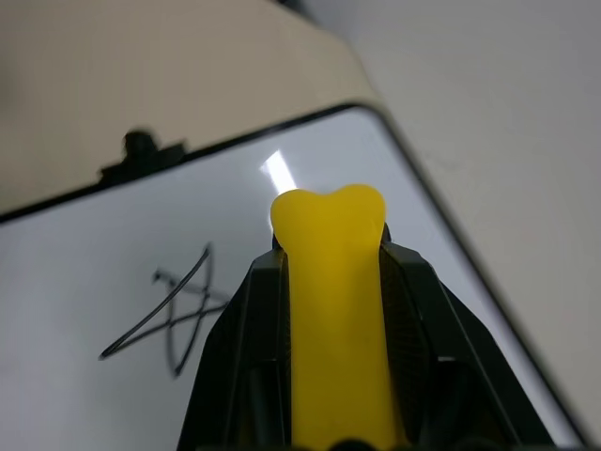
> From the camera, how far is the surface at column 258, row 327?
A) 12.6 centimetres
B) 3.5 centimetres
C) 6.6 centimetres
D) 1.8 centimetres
C
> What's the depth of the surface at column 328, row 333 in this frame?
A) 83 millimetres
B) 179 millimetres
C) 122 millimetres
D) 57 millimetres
A
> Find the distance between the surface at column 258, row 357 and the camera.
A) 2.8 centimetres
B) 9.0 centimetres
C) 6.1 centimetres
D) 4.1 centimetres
C
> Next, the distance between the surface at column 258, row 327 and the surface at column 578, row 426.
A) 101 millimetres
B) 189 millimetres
A
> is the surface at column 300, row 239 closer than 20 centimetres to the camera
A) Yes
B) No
A
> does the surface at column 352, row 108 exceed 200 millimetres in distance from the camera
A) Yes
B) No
B
